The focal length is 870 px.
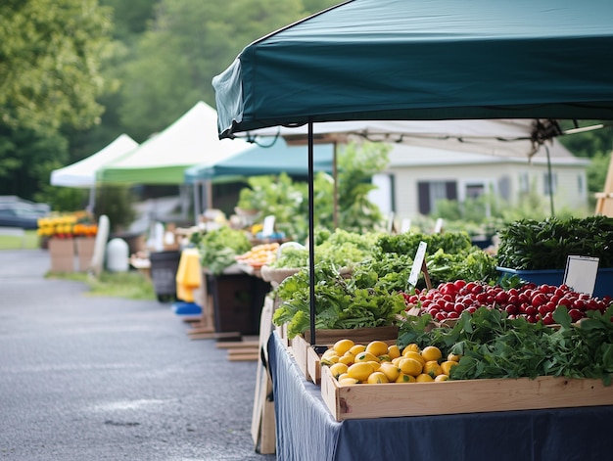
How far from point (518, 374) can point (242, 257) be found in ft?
21.6

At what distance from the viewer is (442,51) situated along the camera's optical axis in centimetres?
329

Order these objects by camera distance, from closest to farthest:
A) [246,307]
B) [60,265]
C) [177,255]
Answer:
1. [246,307]
2. [177,255]
3. [60,265]

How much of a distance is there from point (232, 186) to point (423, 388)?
45.3m

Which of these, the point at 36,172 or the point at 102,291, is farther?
the point at 36,172

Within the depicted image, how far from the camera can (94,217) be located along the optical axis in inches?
1101

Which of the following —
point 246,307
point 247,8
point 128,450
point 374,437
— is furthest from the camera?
point 247,8

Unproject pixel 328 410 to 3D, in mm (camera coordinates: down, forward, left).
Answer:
(741, 3594, -91)

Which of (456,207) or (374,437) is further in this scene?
(456,207)

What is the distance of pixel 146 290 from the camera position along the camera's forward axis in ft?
56.1

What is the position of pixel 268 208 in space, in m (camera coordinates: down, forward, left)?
(-0.32, 12.91, 0.56)

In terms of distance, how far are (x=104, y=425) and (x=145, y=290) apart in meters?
10.6

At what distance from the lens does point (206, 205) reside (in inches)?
741

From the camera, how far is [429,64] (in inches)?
130

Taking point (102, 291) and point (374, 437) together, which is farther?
point (102, 291)

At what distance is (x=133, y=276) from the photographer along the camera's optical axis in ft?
65.3

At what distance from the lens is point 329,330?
176 inches

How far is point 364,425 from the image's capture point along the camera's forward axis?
3.35m

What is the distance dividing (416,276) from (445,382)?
83.9 inches

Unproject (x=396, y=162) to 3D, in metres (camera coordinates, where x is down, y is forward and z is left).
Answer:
(-2.14, 27.67, -2.84)

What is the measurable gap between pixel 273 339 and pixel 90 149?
176 feet

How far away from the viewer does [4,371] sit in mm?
9109

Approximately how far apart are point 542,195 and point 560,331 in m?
24.5
